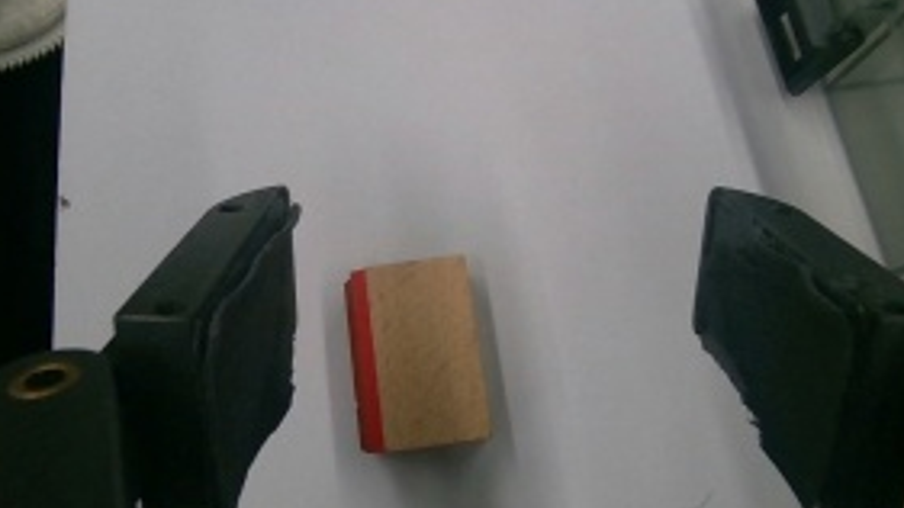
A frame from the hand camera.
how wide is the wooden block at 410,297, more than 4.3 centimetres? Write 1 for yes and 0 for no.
0
